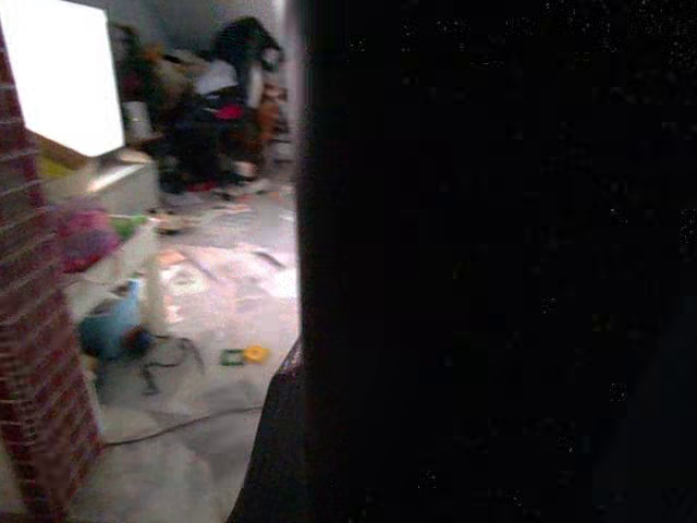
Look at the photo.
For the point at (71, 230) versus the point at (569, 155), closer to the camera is the point at (569, 155).
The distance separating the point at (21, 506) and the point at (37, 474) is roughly 12.0 cm.
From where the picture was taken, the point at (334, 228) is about 6.3 cm away.
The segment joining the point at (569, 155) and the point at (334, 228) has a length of 3.3 cm.
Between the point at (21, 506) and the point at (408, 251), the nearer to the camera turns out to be the point at (408, 251).
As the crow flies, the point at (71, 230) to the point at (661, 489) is 109.5 cm.
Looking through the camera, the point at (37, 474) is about 78.3 cm away.
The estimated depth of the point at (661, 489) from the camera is 5.9 cm.
